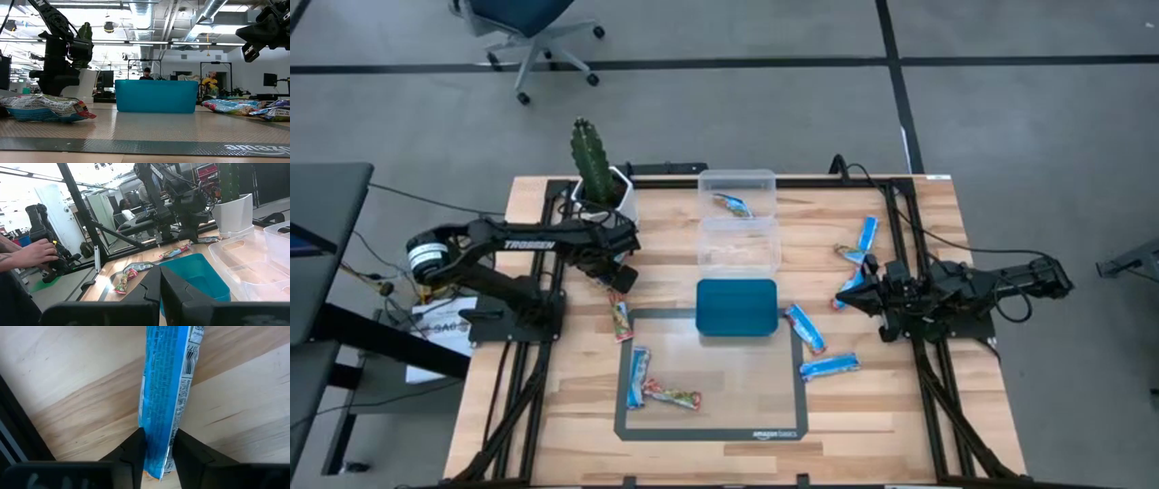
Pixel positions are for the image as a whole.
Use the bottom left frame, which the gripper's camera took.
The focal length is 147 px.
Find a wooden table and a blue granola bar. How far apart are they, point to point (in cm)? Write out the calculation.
Wooden table: at (63, 380), depth ~ 11.7 cm
Blue granola bar: at (165, 394), depth ~ 8.3 cm
Difference in the image plane ~ 7.9 cm
Depth difference = 11.7 - 8.3 = 3.4 cm
Distance = sqrt(difference in the image plane**2 + depth difference**2) = sqrt(7.9**2 + 3.4**2) = 8.6 cm
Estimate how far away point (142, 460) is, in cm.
8.5
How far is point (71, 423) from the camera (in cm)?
12.7
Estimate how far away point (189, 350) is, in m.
0.07
